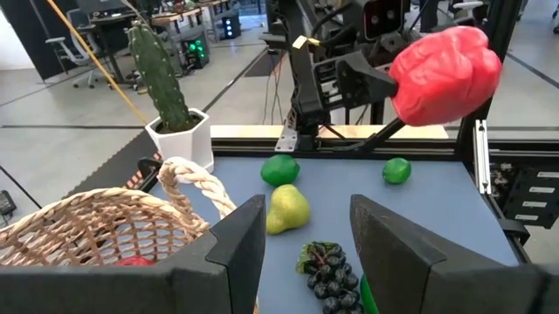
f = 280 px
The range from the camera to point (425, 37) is 0.226 m.
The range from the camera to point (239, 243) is 0.067 m.
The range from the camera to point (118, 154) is 2.564 m.
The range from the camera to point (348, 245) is 0.487 m.
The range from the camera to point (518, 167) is 0.624 m.
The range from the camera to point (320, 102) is 0.331 m.
